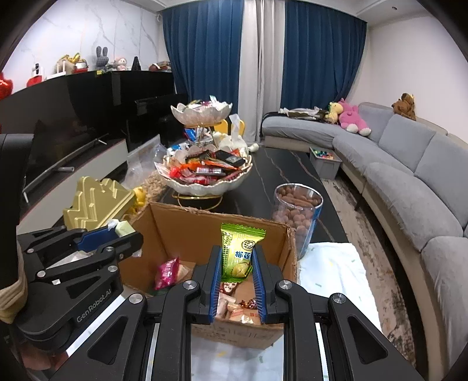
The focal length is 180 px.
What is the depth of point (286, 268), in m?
0.22
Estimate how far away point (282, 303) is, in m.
0.07
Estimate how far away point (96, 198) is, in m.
0.30
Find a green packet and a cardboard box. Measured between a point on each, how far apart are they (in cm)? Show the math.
Green packet: at (239, 238), depth ≈ 12.0 cm
Cardboard box: at (186, 233), depth ≈ 29.5 cm
Gap across the image ≈ 9.2 cm
Depth gap = 29.5 − 12.0 = 17.5 cm
Distance = √(gap across the image² + depth gap²) = √(9.2² + 17.5²) = 19.8 cm
